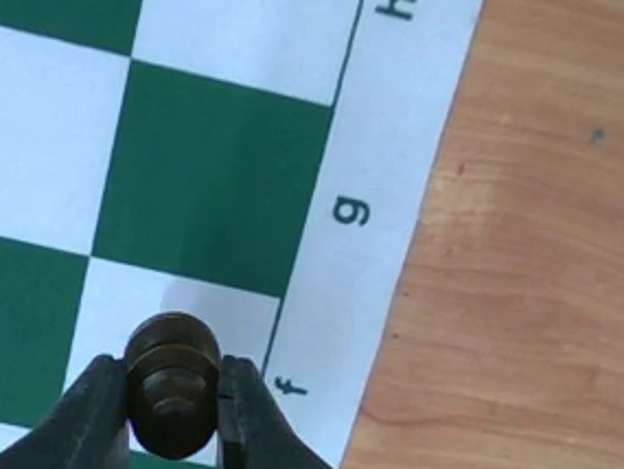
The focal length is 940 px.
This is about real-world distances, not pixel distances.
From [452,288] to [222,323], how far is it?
4.5 cm

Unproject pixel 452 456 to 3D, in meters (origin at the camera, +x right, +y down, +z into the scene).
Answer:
(0.028, 0.045, 0.193)

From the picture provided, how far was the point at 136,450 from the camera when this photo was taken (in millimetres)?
182

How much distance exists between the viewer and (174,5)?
0.535ft

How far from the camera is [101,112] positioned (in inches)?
6.53

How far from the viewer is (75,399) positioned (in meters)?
0.118

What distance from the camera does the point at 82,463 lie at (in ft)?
0.312

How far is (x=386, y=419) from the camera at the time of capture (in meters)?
0.189

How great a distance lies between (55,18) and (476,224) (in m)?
0.086

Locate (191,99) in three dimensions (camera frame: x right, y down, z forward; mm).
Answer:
(-22, -24, 167)

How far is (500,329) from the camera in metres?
0.188

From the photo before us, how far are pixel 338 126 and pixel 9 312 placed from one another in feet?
0.230

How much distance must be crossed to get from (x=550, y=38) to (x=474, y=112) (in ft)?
0.061

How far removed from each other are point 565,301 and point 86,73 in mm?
101

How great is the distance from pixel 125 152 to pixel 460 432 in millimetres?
87

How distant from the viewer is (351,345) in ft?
0.601

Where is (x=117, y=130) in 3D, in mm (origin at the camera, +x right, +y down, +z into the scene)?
(-35, -19, 167)

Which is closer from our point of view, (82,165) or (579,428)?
(82,165)

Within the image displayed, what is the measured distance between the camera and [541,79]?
177mm

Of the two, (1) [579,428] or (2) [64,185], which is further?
(1) [579,428]
